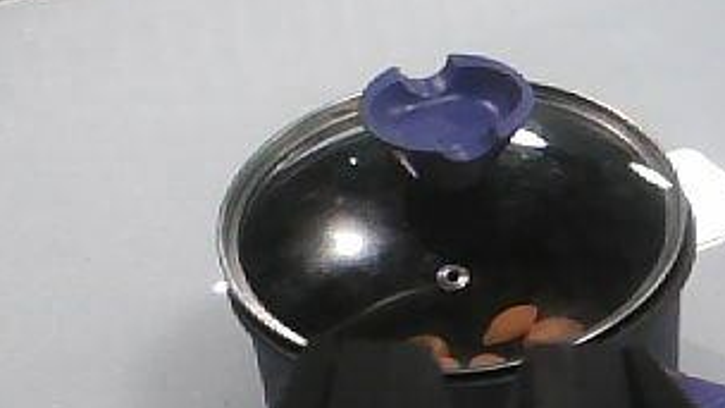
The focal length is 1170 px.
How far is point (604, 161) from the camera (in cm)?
45.0
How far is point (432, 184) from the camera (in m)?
0.408
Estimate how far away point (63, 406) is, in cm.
48.7
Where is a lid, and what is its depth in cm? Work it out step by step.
Position in the image: (299, 242)
Edge pixels: (234, 183), (686, 240)
Size in pixels = sqrt((686 - 234)^2 + (240 - 183)^2) = 456 px
Real size ≈ 16.8 cm
Depth = focal length * real size / size in pixels = 1170 * 16.8 / 456 = 43.1 cm
